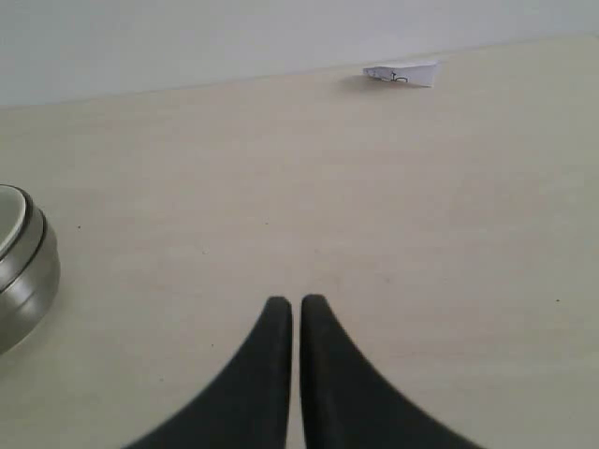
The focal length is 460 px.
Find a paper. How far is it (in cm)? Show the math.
Position in the image: (402, 71)
Endpoints: (363, 73), (436, 73)
Size in the image = 436 - 363 = 73 px
Actual size ≈ 9.4 cm
Depth = focal length * actual size / size in the image = 460 * 9.4 / 73 = 59.2 cm
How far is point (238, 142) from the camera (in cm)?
52.4
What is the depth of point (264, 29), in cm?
61.8
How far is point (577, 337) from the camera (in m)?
0.28
